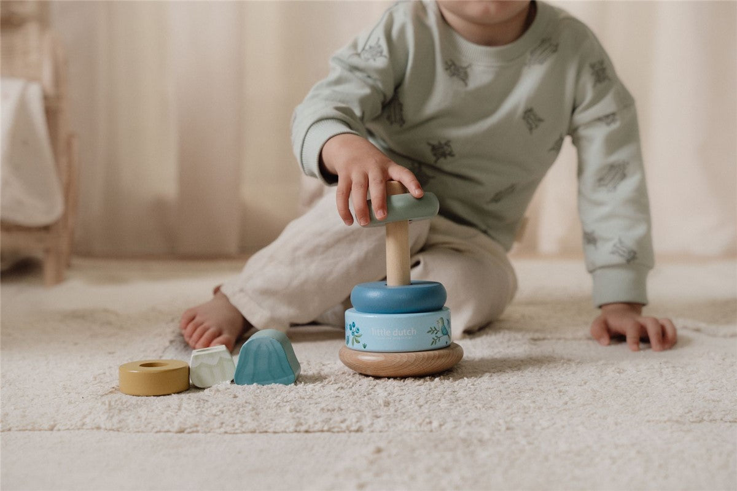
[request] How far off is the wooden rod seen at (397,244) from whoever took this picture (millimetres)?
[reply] 1059
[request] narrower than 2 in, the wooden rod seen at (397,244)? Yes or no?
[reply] Yes
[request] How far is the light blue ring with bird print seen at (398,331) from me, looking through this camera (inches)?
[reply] 40.6
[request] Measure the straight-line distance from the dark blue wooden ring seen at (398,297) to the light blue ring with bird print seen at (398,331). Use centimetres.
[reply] 3.1
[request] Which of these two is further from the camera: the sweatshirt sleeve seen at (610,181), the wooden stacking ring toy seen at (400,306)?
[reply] sweatshirt sleeve
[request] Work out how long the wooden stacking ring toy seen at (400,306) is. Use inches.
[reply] 6.7
